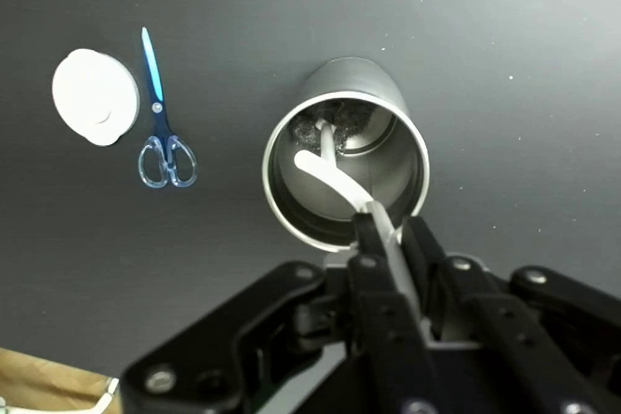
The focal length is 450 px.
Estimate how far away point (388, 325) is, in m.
0.09
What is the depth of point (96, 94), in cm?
45.0
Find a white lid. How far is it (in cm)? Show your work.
Pixel: (94, 87)
Edges: (66, 124), (124, 66)
Span in the image = √((124 − 66)² + (124 − 66)²) = 82 px
Actual span ≈ 8.7 cm
Distance from the camera = focal length × actual span / span in the image = 450 × 8.7 / 82 = 47.7 cm
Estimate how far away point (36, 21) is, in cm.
44.3
